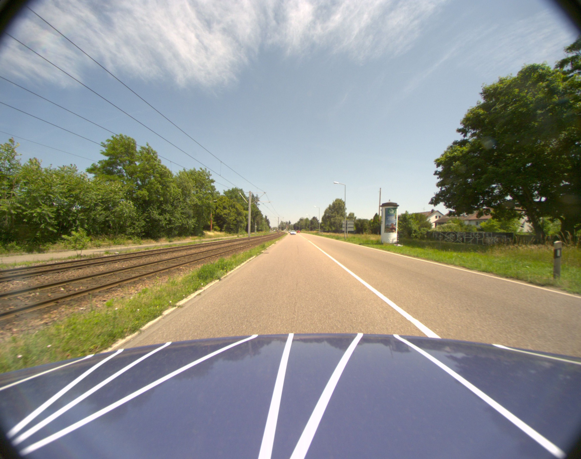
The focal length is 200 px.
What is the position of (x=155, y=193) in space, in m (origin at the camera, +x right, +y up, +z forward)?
(-18.12, 5.08, 27.26)

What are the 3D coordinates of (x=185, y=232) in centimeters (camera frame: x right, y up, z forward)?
(-1688, -9, 3236)

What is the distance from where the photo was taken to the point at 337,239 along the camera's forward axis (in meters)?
31.6

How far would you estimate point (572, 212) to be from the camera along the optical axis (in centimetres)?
1393

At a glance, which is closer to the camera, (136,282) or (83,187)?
(136,282)

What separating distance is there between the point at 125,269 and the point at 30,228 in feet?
42.8

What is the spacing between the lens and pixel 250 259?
38.2 ft

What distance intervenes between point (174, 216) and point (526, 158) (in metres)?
36.1

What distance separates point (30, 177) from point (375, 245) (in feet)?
86.6

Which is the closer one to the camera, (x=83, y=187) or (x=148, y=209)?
(x=83, y=187)

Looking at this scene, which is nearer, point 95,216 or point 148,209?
point 95,216

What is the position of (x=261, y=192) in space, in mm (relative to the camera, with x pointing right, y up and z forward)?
(-4512, 5829, 30622)

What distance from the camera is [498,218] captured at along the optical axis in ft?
75.2

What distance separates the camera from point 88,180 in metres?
16.5

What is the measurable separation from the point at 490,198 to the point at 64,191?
115ft

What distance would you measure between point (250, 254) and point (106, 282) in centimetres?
769

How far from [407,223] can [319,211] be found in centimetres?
2783

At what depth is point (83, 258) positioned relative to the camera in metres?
10.5

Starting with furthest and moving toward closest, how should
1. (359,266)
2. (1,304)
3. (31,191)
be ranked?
(31,191), (359,266), (1,304)

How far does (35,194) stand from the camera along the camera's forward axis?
12550 millimetres

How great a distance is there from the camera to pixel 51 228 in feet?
47.2

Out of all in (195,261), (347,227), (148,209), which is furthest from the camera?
(347,227)

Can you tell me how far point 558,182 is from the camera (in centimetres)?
1392
